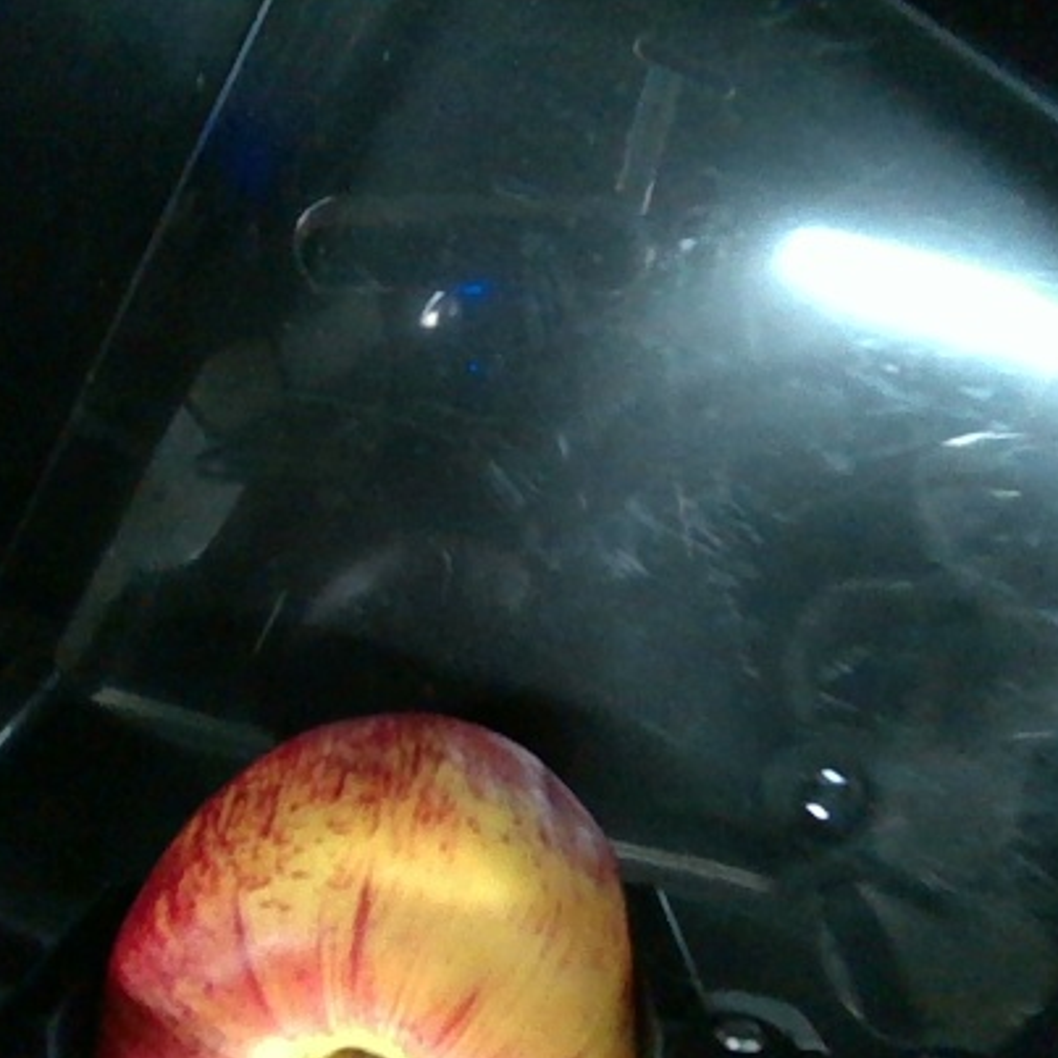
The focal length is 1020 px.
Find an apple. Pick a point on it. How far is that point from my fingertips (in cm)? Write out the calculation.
Where the fingertips would meet: at (380, 960), depth ≈ 16.4 cm
Apple: at (374, 949), depth ≈ 11.6 cm
Forward = object depth - fingertip depth = 11.6 - 16.4 = -4.8 cm
Right of the fingertips ≈ 0.2 cm
Down from the fingertips ≈ -2.0 cm
Distance = √(forward² + right² + down²) = √((-4.8)² + 0.2² + (-2.0)²) = 5.2 cm
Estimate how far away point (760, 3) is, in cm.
14.6
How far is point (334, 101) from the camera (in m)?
0.152
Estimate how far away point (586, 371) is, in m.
0.164
